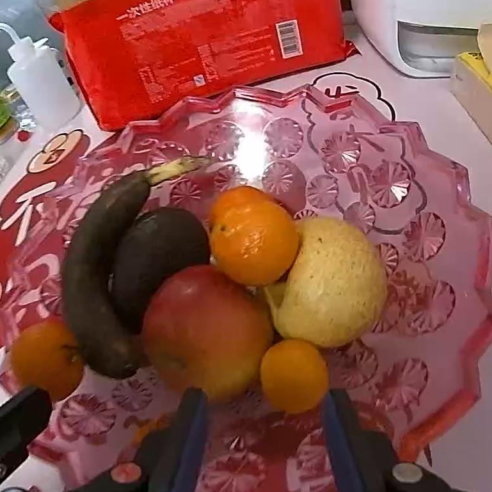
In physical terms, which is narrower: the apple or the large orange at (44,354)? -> The large orange
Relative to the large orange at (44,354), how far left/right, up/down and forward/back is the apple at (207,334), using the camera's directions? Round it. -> Right 7cm, up 1cm, forward 2cm
